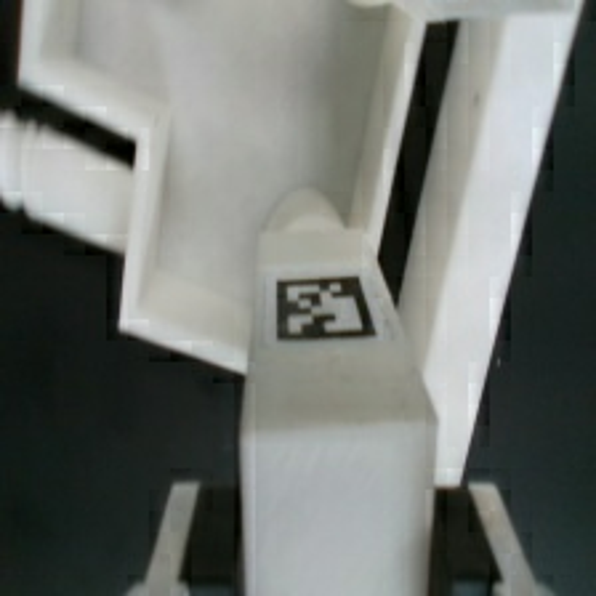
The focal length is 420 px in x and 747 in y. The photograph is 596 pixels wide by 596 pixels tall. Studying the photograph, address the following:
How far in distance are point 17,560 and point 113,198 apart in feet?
0.326

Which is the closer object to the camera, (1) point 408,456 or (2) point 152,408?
(1) point 408,456

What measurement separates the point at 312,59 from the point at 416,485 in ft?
0.322

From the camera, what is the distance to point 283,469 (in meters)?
0.062

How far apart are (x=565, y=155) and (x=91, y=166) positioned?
0.542 feet

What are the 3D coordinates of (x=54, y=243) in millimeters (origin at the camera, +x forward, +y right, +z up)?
(145, -85, 10)

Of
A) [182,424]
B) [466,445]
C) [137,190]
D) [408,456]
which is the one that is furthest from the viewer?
[182,424]

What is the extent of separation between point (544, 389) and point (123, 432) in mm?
168

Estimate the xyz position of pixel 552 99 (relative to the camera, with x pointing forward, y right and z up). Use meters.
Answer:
(0.121, 0.072, 0.031)

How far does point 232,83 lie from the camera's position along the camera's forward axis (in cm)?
14.0

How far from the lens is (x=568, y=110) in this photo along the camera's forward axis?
0.154 metres

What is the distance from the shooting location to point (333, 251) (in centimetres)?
10.2

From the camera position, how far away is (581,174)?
6.26 inches

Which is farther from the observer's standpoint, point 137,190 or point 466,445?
point 466,445

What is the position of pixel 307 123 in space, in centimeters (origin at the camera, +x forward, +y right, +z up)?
(14.4, 0.2, 3.3)

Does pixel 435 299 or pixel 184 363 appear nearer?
pixel 435 299

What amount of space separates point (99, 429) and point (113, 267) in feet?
0.120

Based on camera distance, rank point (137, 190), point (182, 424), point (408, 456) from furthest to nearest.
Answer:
point (182, 424), point (137, 190), point (408, 456)

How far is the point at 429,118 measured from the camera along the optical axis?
150mm

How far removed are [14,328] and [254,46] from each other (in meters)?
0.101

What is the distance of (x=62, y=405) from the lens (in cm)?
15.5

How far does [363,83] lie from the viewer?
14.3 centimetres

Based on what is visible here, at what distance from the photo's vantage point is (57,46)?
12.2 cm
